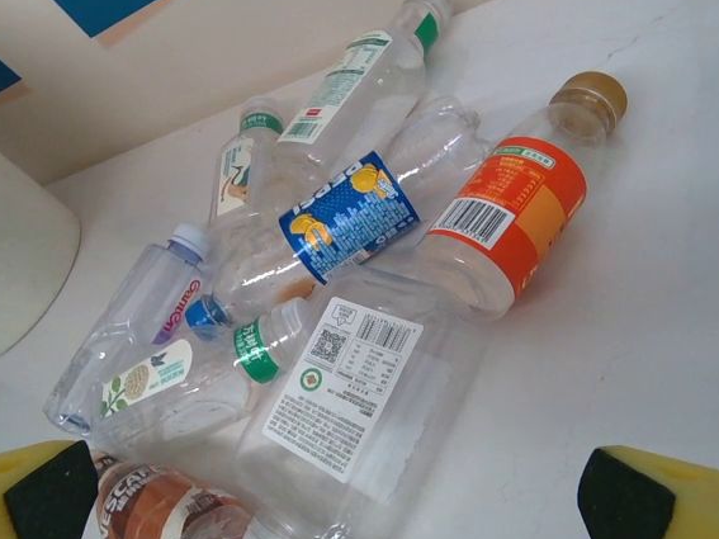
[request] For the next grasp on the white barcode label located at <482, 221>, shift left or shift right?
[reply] right
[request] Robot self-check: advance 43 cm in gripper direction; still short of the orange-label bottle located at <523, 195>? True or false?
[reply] False.
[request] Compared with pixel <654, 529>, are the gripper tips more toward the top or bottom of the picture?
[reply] Top.
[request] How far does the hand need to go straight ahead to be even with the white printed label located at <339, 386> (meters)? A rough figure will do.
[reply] 0.14
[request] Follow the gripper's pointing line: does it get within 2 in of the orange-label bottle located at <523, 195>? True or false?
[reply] False.
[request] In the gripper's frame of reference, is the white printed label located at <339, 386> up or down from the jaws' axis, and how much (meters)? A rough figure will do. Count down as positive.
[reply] 0.09
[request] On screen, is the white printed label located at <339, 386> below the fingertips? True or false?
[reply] False.
